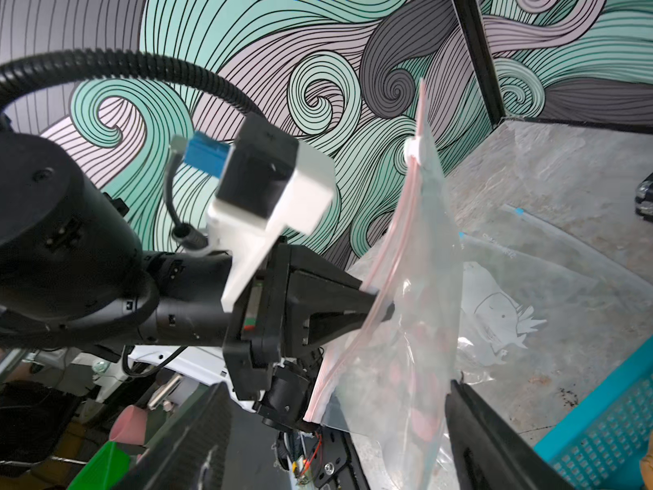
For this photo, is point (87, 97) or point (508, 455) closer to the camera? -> point (508, 455)
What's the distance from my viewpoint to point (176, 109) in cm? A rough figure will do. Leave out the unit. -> 53
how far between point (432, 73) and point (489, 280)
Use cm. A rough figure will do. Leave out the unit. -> 49
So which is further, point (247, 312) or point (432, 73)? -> point (432, 73)
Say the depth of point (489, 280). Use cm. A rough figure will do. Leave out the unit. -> 47
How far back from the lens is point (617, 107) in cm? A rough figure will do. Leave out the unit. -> 50
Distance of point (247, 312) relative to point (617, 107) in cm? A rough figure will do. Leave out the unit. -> 75
